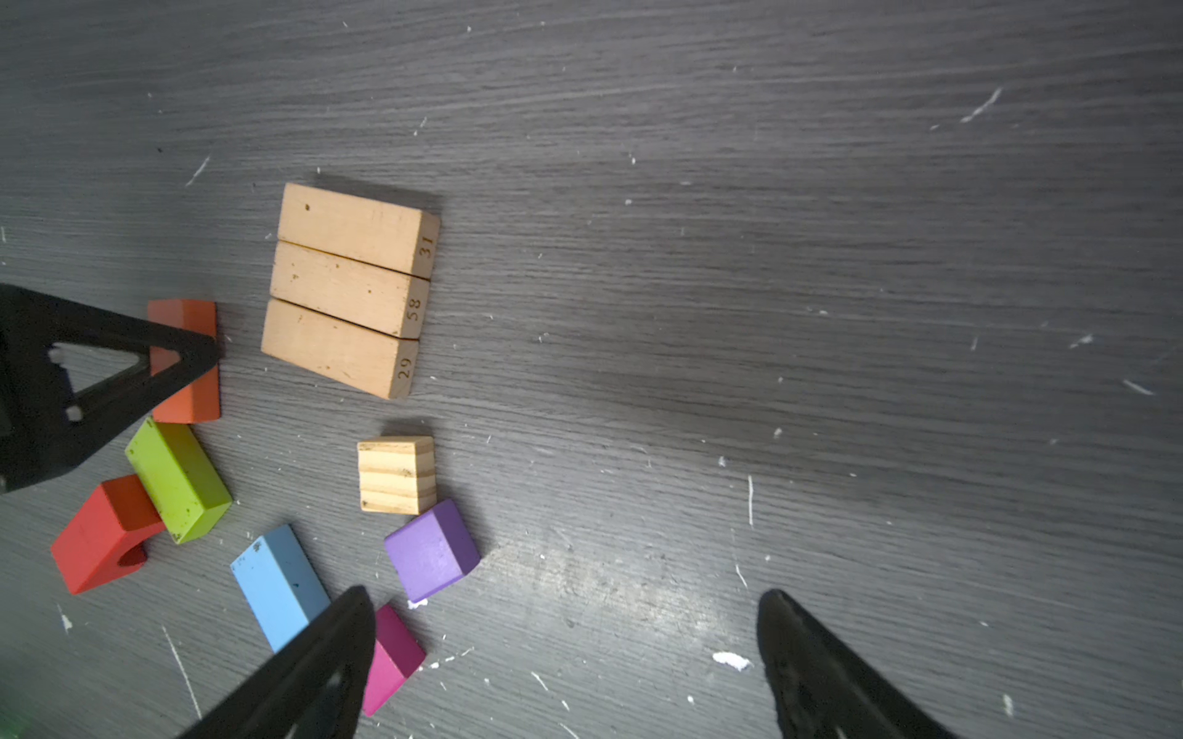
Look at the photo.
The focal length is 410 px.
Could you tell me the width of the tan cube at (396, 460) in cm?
3.2 centimetres

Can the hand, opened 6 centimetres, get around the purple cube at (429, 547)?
yes

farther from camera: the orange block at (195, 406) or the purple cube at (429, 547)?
the orange block

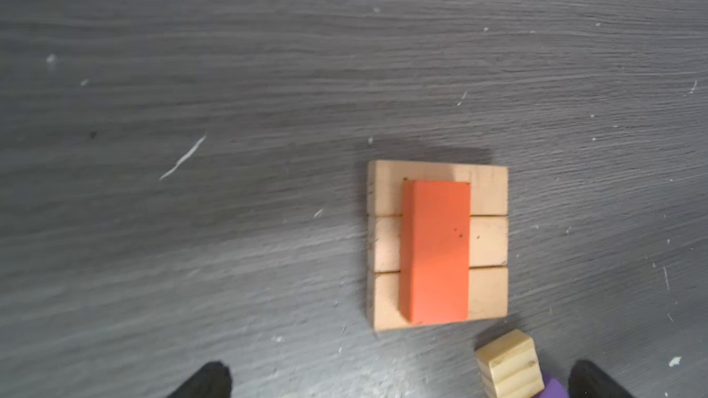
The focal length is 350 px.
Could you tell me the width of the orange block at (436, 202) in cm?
3.2 centimetres

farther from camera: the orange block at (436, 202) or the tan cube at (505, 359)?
the tan cube

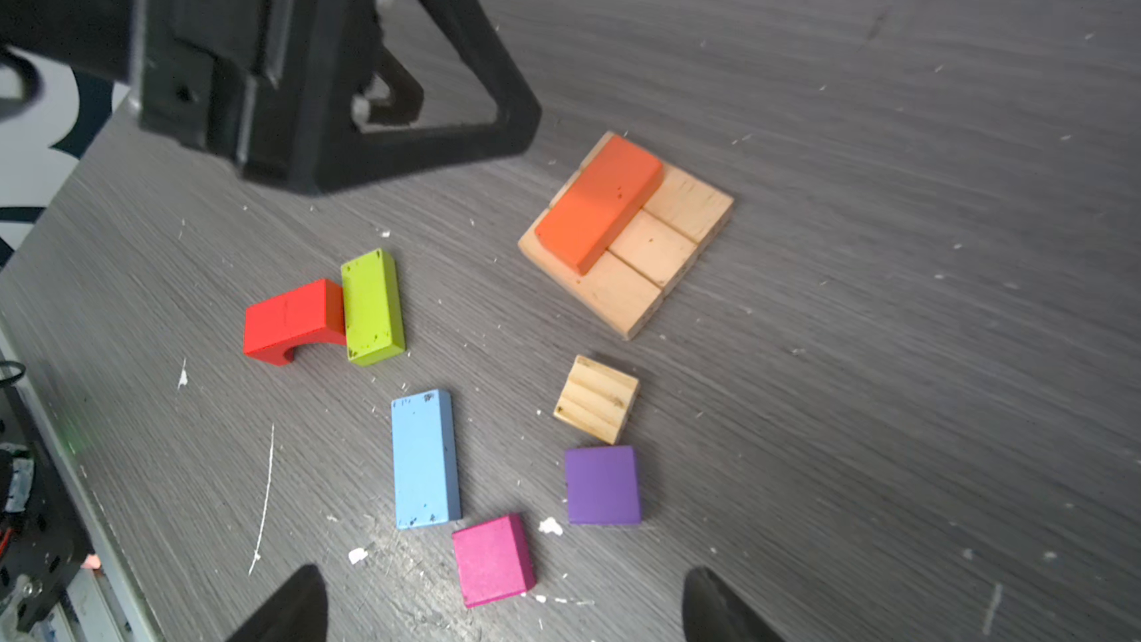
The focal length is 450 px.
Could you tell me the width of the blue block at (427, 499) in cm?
3.1 centimetres

